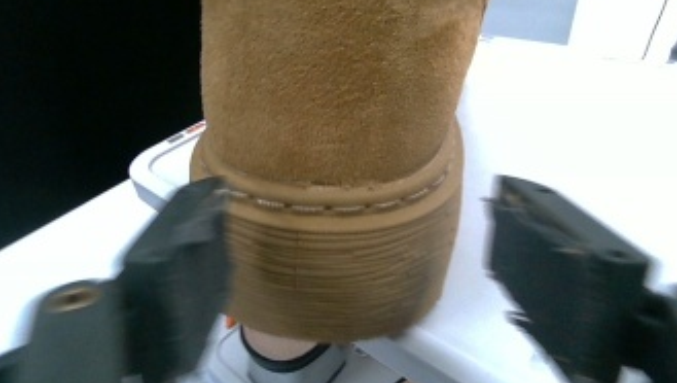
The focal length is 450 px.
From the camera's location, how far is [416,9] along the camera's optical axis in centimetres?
10.6

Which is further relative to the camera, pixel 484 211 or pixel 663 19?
pixel 663 19

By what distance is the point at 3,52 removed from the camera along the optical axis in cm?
89.0

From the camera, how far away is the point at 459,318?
0.442ft

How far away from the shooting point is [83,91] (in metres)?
1.062

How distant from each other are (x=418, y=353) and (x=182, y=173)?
0.470 ft

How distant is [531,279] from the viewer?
8.4 cm

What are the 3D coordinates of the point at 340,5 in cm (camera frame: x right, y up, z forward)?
(0.0, 4.3, 10.3)

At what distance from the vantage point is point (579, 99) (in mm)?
242

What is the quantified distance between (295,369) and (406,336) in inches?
5.80

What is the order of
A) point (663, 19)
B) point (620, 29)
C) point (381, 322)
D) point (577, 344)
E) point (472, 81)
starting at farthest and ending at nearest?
point (620, 29) → point (663, 19) → point (472, 81) → point (381, 322) → point (577, 344)

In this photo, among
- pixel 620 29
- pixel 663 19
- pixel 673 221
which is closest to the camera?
pixel 673 221

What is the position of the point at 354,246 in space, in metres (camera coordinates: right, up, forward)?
(0.004, -0.014, 0.118)

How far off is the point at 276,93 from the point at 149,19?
124.1 cm

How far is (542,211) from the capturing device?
84 mm

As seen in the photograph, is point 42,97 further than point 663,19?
No

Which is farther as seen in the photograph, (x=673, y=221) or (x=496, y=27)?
(x=496, y=27)

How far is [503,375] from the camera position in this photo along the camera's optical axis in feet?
0.389

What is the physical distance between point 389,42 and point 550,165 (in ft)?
0.399

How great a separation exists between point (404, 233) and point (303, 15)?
6.1 cm

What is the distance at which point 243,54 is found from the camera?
0.367 feet

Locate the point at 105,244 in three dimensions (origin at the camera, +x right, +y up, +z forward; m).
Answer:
(-0.229, -0.052, 0.431)

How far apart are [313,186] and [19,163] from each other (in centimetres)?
114.4
